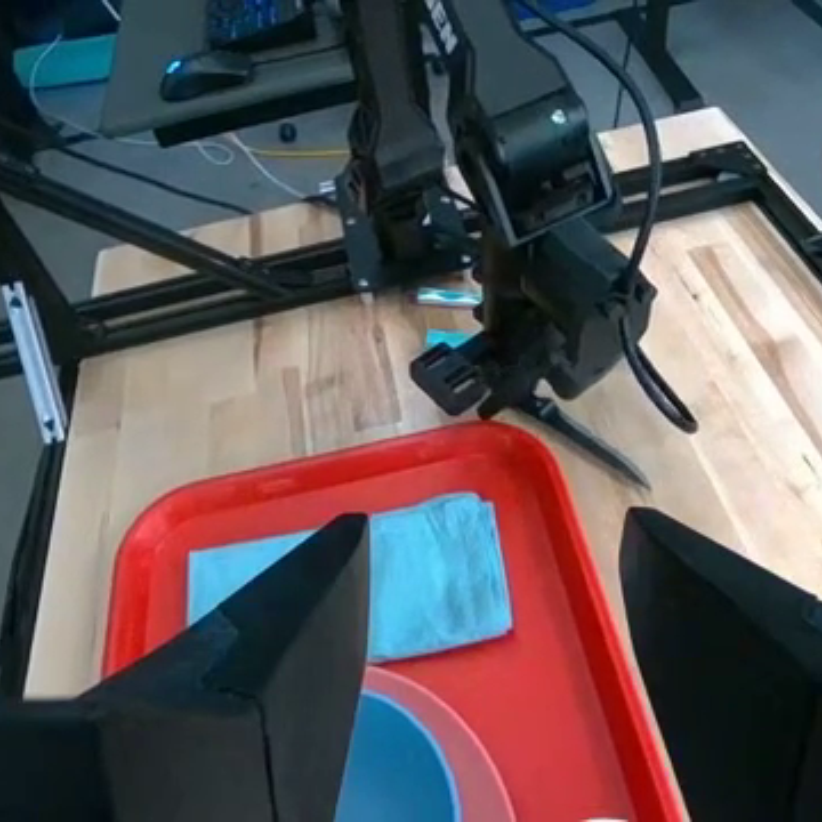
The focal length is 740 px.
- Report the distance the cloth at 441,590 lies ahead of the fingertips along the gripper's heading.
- 13.9in
